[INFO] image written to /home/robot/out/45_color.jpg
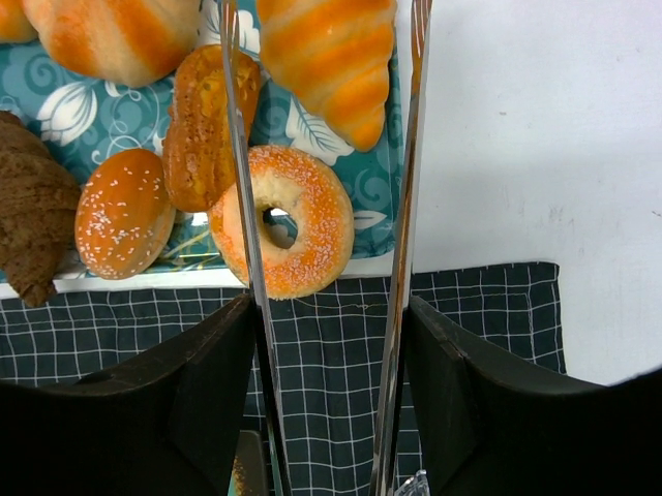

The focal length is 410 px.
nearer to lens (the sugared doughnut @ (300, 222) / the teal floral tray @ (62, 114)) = The sugared doughnut
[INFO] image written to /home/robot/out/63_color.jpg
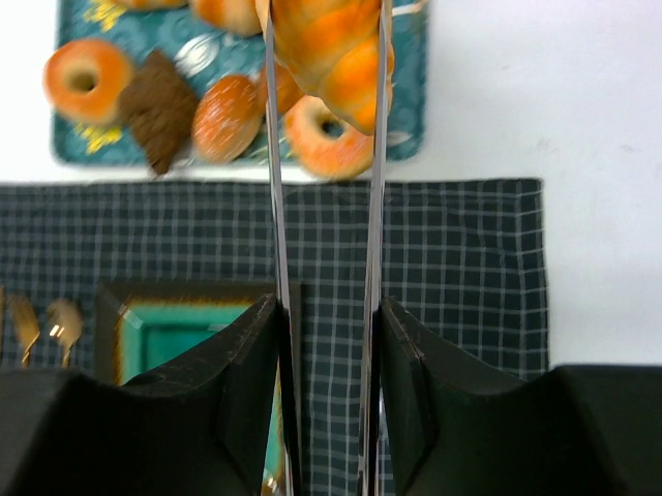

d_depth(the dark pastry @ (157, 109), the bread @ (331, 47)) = 16.4 cm
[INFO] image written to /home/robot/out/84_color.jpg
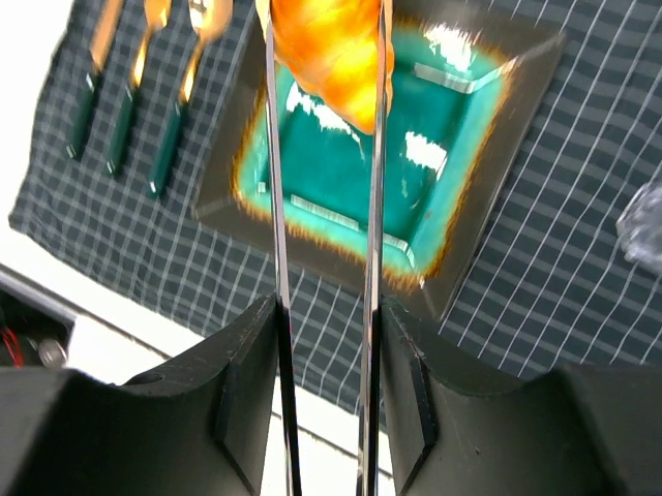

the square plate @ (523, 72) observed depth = 25.8 cm
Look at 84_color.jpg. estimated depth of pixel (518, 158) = 27.1 cm
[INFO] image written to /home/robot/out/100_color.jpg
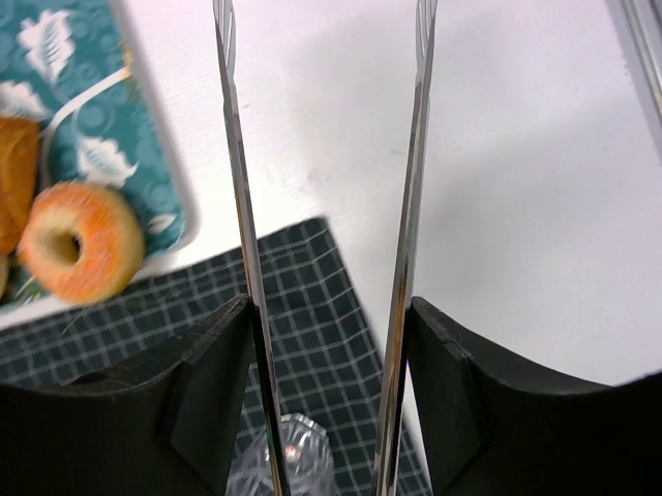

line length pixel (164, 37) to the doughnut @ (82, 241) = 16.9 cm
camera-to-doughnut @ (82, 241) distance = 28.2 cm
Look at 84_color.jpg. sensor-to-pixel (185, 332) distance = 35.8 cm
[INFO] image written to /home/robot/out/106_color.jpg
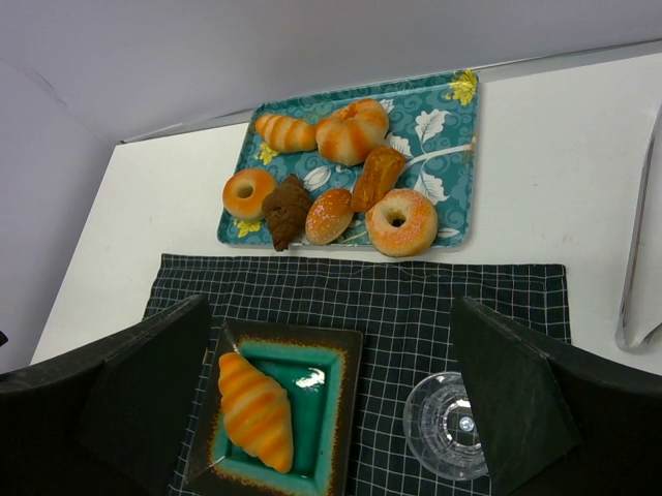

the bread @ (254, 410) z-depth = 45.0 cm
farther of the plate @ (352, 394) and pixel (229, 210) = Pixel (229, 210)
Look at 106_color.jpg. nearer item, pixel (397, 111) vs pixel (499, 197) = Pixel (499, 197)
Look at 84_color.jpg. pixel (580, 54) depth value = 26.1 cm
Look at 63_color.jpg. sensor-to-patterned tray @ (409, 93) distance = 36.5 cm
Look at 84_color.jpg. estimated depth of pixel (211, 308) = 34.7 cm
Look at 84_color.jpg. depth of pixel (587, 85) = 26.1 cm
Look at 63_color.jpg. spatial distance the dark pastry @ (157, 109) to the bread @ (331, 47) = 22.4 cm
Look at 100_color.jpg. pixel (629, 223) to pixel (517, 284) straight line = 9.2 cm
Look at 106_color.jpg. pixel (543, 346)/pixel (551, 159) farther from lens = Pixel (551, 159)
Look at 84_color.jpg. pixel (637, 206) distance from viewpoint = 25.8 cm
